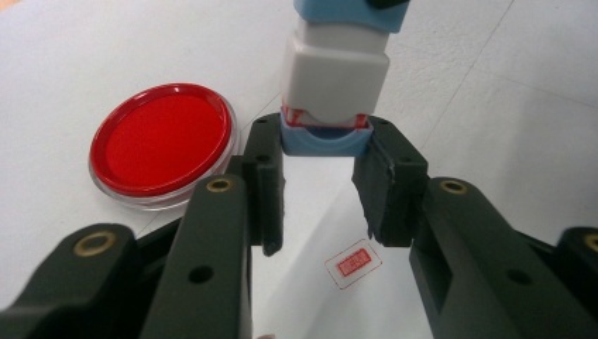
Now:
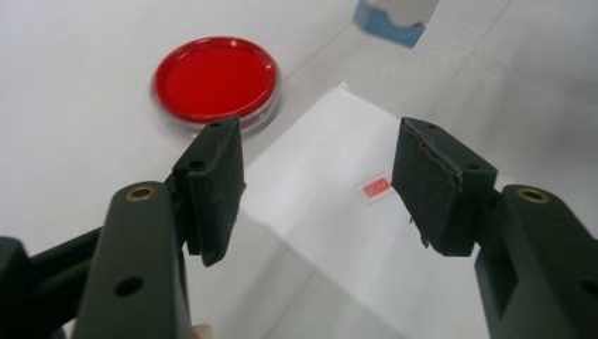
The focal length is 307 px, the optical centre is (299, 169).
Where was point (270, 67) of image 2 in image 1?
[224, 112]
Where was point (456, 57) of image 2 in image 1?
[452, 74]
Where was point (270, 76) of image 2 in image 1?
[224, 125]
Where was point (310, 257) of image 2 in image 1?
out of view
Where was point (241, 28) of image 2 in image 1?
[202, 67]
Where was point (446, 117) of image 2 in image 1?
[442, 156]
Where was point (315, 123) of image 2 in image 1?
hidden
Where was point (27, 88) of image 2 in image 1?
out of view
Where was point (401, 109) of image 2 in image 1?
hidden
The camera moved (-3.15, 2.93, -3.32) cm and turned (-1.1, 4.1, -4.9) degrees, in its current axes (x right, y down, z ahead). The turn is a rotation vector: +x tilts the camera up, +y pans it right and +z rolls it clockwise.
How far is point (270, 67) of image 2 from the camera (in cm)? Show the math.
Same point in image 1: (224, 112)
Lens distortion: small
Corrected for the turn = (224, 112) rotated by (1.1, -4.1, 4.9) degrees = (206, 97)
Disparity in x = 206 - 270 = -64 px
Pixels from centre = 206 - 299 = -93 px
Depth = (focal length * move right - pixels from centre * move ahead) / disparity = (307 * (-3.15) - (-93) * (-3.32)) / (-64) = (-967.05 - 308.76) / (-64) = -1275.81 / (-64) = 19.9 cm
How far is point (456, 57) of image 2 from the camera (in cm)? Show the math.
Same point in image 1: (452, 74)
Lens distortion: small
Corrected for the turn = (452, 74) rotated by (1.1, -4.1, 4.9) degrees = (434, 83)
Disparity in y = 83 - 57 = 26 px
Pixels from centre = 83 - 169 = -86 px
Depth = (focal length * move down - pixels from centre * move ahead) / disparity = (307 * 2.93 - (-86) * (-3.32)) / 26 = (899.51 - 285.52) / 26 = 613.99 / 26 = 23.6 cm
